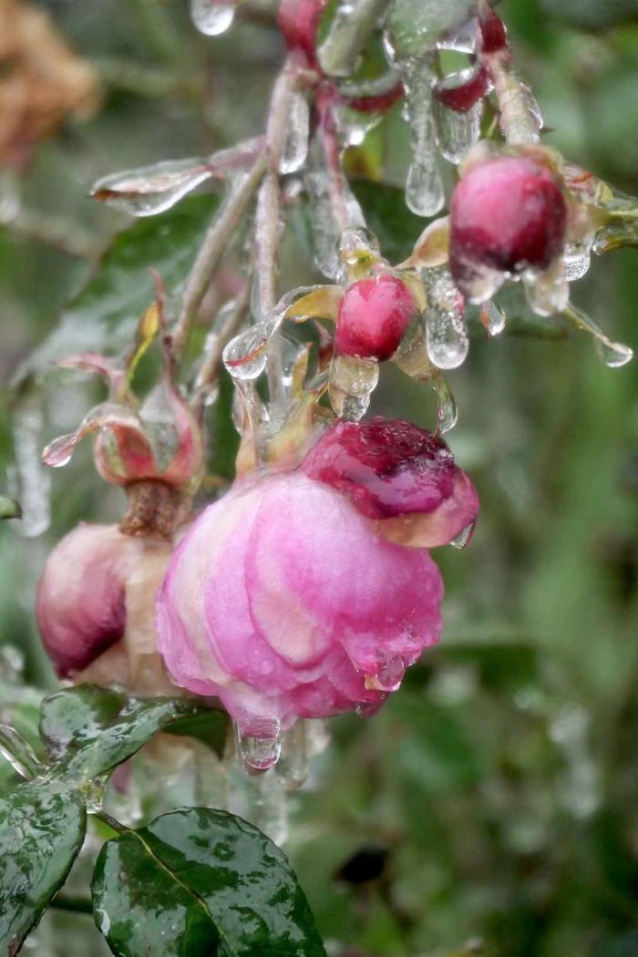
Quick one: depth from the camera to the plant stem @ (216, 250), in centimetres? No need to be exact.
I'd estimate 30 cm.
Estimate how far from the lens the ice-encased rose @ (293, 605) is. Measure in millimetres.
That's 258 mm.
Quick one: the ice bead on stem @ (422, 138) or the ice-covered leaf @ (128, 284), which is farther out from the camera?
The ice-covered leaf lies farther out.
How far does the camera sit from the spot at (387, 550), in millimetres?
264 mm from the camera.
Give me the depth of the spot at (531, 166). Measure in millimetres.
249 mm from the camera.
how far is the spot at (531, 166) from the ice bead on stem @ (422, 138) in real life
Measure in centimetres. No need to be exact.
I get 6 cm.
